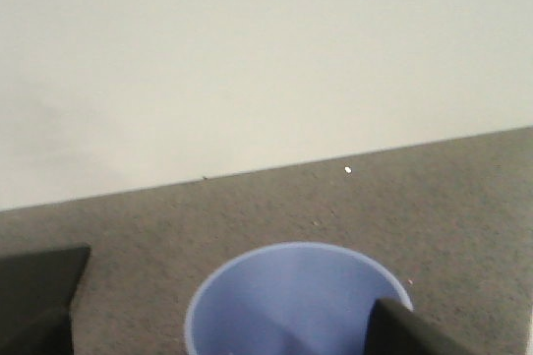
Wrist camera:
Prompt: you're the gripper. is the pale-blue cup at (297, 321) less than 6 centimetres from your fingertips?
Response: no

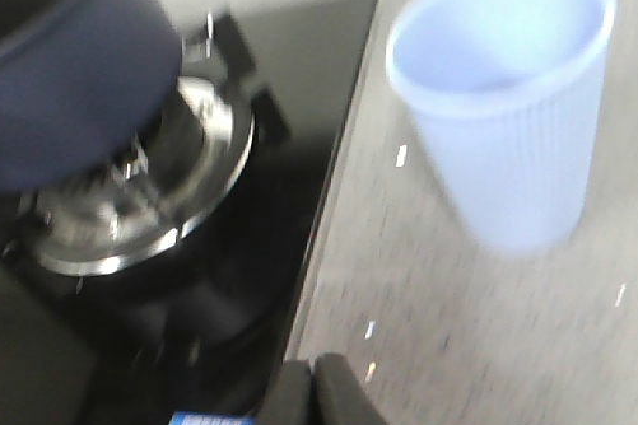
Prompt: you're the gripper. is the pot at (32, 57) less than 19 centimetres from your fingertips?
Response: no

